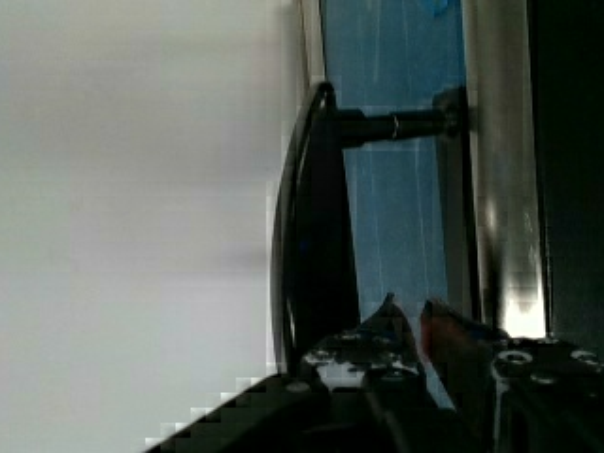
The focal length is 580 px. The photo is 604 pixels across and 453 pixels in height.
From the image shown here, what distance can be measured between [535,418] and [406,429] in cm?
3.7

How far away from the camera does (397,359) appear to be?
0.124m

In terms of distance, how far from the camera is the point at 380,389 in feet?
0.347

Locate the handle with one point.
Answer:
[314,234]

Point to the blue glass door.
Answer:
[389,76]

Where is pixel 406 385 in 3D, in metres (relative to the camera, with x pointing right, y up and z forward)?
(0.020, -0.030, 0.109)

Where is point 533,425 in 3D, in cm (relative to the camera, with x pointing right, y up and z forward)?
(4.3, -3.7, 10.8)

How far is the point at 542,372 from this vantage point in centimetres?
11.5

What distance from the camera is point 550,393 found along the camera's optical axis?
4.20 inches

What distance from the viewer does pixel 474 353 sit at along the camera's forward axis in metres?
0.137

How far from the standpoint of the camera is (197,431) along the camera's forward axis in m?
0.093

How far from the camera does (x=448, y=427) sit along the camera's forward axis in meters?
0.085

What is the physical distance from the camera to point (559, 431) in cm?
9.6
